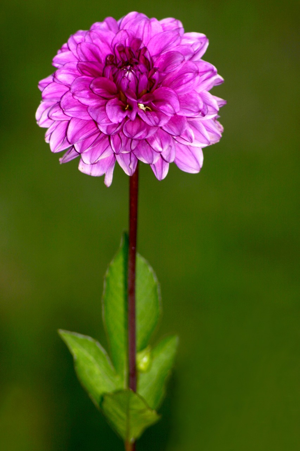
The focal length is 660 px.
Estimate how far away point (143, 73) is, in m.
0.330
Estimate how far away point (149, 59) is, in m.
0.339
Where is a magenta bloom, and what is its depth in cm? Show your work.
Position in the image: (132, 97)
Endpoints: (38, 107), (222, 81)
Apparent size = √((222 - 38)² + (107 - 81)²) = 186 px
True size ≈ 9.4 cm
Depth = focal length × true size / apparent size = 660 × 9.4 / 186 = 33.4 cm
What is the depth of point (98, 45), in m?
0.336
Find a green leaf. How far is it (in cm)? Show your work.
Position in the image: (120, 305)
Endpoints: (124, 385), (127, 236)
Apparent size = √((127 - 124)² + (385 - 236)²) = 149 px
True size ≈ 9.0 cm
Depth = focal length × true size / apparent size = 660 × 9.0 / 149 = 39.9 cm
